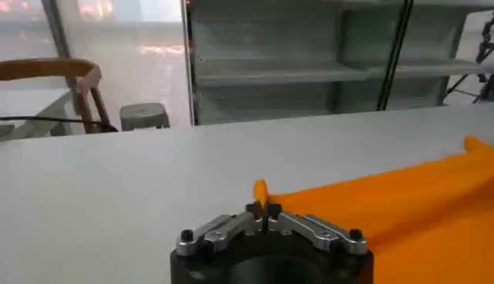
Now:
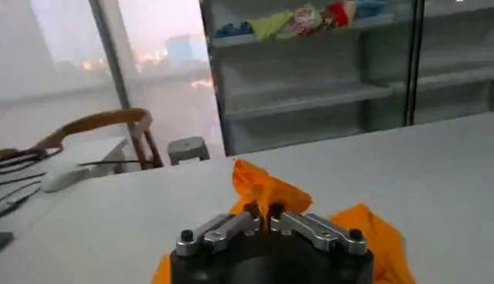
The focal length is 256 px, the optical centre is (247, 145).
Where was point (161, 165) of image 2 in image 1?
[111, 131]
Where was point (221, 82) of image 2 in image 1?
[193, 42]
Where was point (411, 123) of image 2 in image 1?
[384, 108]
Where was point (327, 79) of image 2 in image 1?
[304, 55]
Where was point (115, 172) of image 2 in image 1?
[54, 134]
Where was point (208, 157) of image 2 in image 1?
[168, 127]
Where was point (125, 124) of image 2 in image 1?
[64, 77]
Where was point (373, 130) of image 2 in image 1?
[342, 113]
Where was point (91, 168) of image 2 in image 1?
[20, 125]
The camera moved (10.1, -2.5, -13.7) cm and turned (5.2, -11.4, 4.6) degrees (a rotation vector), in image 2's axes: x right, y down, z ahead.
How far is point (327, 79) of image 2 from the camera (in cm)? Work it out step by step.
Same point in image 1: (304, 55)
Lens distortion: small
With the camera's turn undone = (304, 55) rotated by (-5.2, 11.4, -4.6) degrees = (351, 69)
Disparity in x = 351 - 327 = 24 px
Pixels from centre = 351 - 247 = 104 px
Depth = (focal length * move right - pixels from centre * move ahead) / disparity = (256 * 10.1 - 104 * (-13.7)) / 24 = (2585.6 - (-1424.8)) / 24 = 4010.4 / 24 = 167.1 cm
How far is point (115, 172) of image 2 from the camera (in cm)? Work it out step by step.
Same point in image 1: (54, 134)
Lens distortion: small
With the camera's turn undone = (54, 134) rotated by (-5.2, 11.4, -4.6) degrees = (125, 169)
Disparity in x = 125 - 115 = 10 px
Pixels from centre = 125 - 247 = -122 px
Depth = (focal length * move right - pixels from centre * move ahead) / disparity = (256 * 10.1 - (-122) * (-13.7)) / 10 = (2585.6 - 1671.4) / 10 = 914.2 / 10 = 91.4 cm
